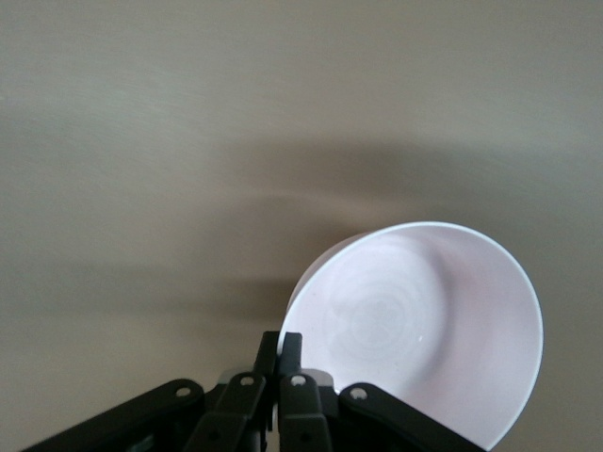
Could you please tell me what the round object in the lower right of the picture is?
It is a bowl, held at its rim by the gripper.

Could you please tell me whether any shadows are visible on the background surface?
Yes, soft, dark shadows fall across the middle of the surface.

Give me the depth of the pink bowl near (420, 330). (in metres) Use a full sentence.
The pink bowl near (420, 330) appears at a camera distance of 0.187 m.

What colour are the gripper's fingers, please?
Black

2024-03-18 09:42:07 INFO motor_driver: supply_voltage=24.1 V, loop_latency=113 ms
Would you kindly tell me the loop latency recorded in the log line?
The recorded loop latency is 113 ms.

